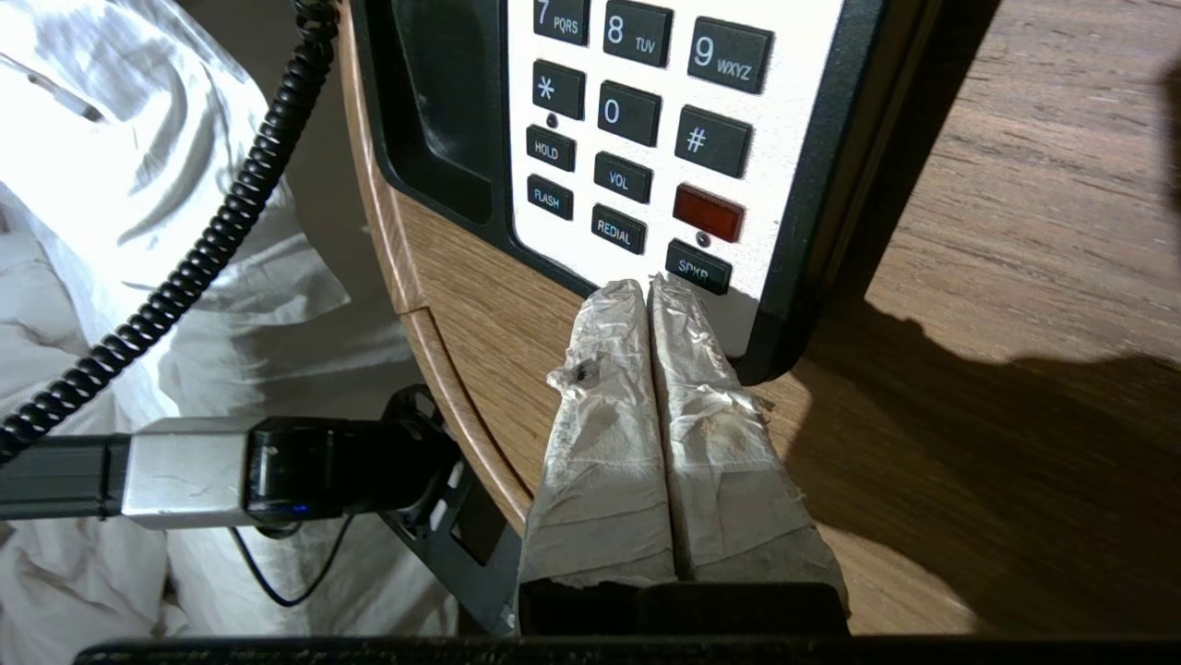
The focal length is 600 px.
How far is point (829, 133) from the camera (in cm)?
10.0
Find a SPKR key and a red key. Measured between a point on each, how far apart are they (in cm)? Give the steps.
SPKR key: pixel (698, 265), depth ≈ 12.7 cm
Red key: pixel (709, 211), depth ≈ 11.9 cm
Gap across the image ≈ 1.0 cm
Depth gap = 12.7 − 11.9 = 0.8 cm
Distance = √(gap across the image² + depth gap²) = √(1.0² + 0.8²) = 1.3 cm
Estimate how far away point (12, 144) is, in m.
0.463
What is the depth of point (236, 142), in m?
0.453
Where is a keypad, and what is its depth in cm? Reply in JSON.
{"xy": [647, 138], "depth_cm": 12.1}
